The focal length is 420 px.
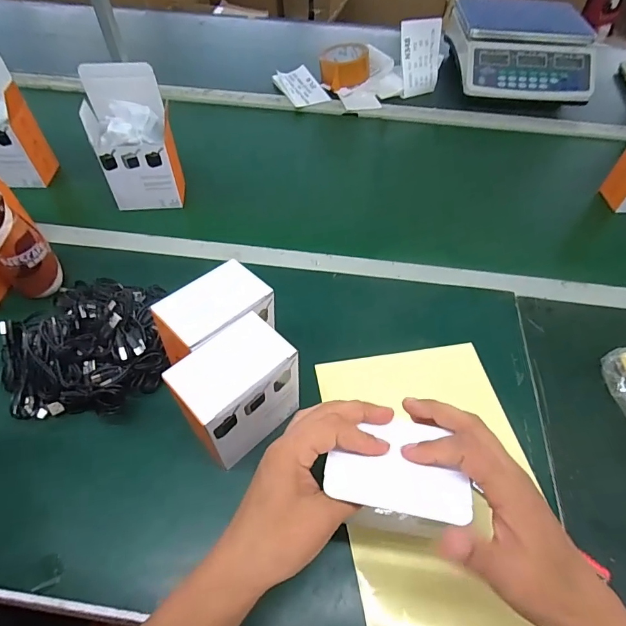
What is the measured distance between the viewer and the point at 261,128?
0.84 meters

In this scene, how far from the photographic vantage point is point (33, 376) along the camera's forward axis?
425 millimetres

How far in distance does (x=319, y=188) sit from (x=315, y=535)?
788 mm

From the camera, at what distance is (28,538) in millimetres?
369

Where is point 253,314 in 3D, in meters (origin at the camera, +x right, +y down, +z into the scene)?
(-0.056, 0.002, 0.386)

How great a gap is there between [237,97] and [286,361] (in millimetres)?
683

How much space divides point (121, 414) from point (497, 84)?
0.85m

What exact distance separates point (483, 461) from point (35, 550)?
382 millimetres

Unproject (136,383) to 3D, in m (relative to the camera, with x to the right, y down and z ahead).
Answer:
(-0.190, 0.075, 0.447)

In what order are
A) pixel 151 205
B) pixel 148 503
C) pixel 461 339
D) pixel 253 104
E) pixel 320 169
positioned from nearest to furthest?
pixel 148 503 → pixel 461 339 → pixel 151 205 → pixel 253 104 → pixel 320 169

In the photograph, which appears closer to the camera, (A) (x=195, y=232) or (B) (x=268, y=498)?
(B) (x=268, y=498)

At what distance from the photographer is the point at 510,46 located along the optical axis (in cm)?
79.3

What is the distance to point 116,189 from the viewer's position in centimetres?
60.5

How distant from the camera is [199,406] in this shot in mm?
330

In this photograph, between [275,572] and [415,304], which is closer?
[275,572]

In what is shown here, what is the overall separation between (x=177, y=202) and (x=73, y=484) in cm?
41.6

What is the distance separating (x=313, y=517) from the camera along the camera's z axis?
10.37 inches

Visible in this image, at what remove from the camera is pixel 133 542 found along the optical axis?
384mm

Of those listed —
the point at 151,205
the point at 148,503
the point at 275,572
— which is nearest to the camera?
the point at 275,572

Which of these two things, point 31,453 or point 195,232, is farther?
point 195,232

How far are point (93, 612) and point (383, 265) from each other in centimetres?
48.4

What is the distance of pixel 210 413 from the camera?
32.7 cm

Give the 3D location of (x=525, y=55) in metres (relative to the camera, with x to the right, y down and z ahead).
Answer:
(0.406, -0.494, 0.795)
